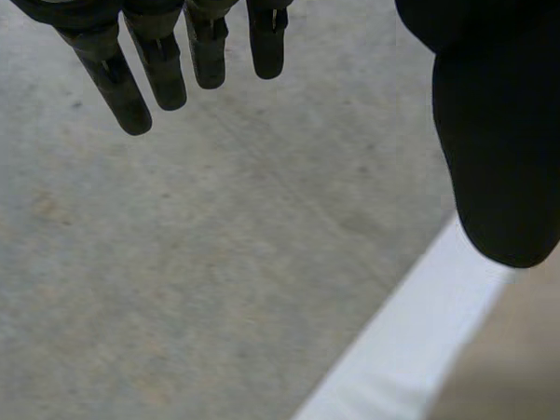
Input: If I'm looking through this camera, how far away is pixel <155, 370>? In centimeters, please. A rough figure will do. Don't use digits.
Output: Forty-four centimetres.
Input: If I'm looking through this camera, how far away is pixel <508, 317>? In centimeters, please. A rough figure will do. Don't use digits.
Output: Twenty-nine centimetres.
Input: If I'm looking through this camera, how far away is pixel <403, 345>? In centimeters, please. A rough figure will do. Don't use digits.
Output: Thirty-nine centimetres.
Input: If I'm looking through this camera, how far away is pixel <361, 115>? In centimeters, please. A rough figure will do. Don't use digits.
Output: Fifty-seven centimetres.
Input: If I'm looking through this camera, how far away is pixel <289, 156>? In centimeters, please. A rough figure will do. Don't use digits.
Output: Fifty-three centimetres.
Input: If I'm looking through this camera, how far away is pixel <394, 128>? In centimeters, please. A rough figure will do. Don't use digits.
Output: Fifty-eight centimetres.
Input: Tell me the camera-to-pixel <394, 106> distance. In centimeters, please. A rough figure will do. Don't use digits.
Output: Fifty-nine centimetres.
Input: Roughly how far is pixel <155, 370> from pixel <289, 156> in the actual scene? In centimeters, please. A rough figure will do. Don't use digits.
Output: Thirty-three centimetres.
